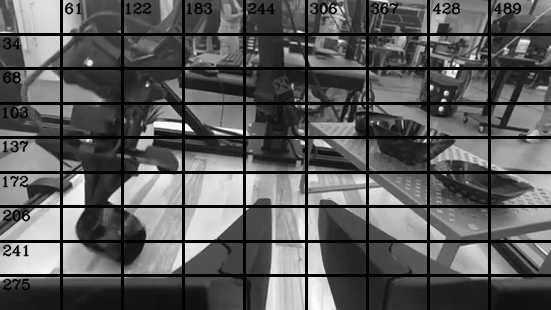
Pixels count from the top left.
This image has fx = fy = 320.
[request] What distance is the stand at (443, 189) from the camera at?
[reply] Approx. 0.383 meters
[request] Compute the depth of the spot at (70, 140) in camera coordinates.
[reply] Approx. 0.412 meters
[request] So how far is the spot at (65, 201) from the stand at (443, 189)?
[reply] Approx. 0.538 meters
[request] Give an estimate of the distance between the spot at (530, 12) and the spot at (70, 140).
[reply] Approx. 5.222 meters
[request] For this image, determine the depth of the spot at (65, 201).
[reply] Approx. 0.484 meters
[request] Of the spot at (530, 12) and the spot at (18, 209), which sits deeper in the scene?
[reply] The spot at (530, 12)
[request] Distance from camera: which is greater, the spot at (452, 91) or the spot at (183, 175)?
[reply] The spot at (452, 91)
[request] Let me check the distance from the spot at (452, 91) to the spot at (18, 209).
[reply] Approx. 4.905 meters
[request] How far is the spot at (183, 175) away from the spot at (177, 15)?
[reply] Approx. 0.291 meters
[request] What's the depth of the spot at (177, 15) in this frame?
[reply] Approx. 0.453 meters
